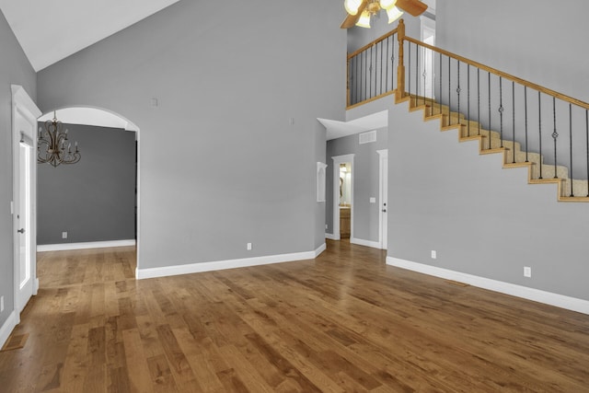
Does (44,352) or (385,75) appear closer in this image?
(44,352)

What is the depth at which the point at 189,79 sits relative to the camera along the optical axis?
5.07 meters

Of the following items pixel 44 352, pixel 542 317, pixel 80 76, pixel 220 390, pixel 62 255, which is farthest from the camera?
pixel 62 255

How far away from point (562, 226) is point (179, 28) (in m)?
5.81

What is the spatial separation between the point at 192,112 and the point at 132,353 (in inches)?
143

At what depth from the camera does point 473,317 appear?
334 cm

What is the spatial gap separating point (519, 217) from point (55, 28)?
563 cm

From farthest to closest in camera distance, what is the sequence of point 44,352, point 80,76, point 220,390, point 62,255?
point 62,255
point 80,76
point 44,352
point 220,390

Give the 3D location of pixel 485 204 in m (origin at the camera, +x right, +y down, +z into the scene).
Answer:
(2.61, 0.11, 4.40)

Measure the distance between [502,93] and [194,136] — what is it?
497 cm

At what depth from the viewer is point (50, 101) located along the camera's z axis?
419 cm

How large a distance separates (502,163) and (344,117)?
318 cm

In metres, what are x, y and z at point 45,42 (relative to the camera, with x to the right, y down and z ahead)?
(-2.67, -1.65, 3.45)

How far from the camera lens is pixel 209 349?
2.64m

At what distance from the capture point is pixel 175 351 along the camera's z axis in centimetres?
261

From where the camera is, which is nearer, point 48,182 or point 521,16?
point 521,16

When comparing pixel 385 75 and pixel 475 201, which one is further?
pixel 385 75

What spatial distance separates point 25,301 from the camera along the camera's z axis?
12.1 feet

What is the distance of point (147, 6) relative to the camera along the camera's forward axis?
161 inches

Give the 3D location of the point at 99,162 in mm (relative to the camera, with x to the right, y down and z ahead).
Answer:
(-4644, -813, 7672)

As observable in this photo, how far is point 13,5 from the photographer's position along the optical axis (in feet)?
8.32

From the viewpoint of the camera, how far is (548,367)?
93.6 inches

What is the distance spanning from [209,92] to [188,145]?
0.96 metres
